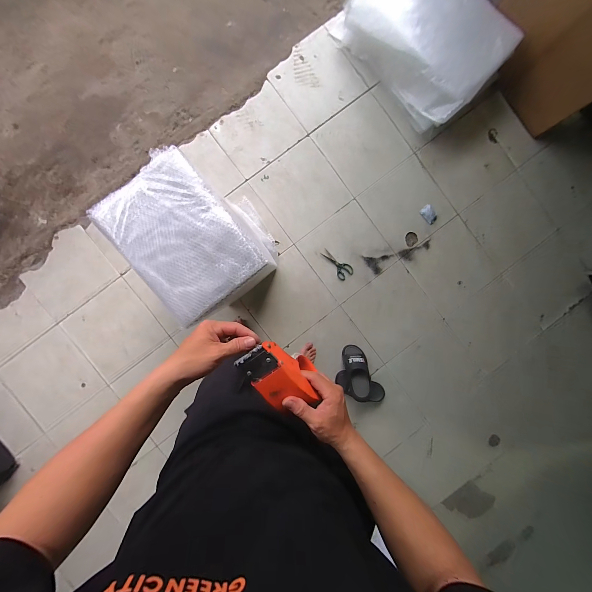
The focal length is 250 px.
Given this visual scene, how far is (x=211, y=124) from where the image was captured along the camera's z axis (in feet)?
4.204

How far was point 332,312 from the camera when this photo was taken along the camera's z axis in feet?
4.390

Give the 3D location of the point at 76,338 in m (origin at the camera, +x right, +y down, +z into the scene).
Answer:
(-1.118, 0.215, 1.278)

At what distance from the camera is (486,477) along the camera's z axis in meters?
1.365

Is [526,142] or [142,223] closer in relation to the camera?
[142,223]

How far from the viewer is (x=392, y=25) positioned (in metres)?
1.097

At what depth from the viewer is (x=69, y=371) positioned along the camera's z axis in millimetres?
1273

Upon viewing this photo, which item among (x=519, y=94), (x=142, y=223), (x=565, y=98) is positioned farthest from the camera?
(x=519, y=94)

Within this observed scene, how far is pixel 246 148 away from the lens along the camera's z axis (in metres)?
1.283

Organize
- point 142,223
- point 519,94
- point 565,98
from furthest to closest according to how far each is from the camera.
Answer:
1. point 519,94
2. point 565,98
3. point 142,223

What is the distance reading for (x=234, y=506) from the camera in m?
0.284

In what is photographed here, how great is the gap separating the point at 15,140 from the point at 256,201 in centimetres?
131.8

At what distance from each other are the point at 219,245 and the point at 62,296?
44.80 inches

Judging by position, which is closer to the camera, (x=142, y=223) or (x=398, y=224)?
(x=142, y=223)

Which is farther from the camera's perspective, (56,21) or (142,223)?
(56,21)

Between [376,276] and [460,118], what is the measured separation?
3.055 ft

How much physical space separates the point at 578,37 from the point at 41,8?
2585 mm

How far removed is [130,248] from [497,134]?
1.794 m

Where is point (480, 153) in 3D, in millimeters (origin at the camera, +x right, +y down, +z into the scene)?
(971, -748, 1318)

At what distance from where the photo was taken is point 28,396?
4.214ft

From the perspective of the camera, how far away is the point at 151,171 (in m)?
0.699

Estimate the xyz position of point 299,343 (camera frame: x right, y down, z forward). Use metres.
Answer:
(0.020, 0.252, 1.321)

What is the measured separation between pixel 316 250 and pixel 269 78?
35.55 inches
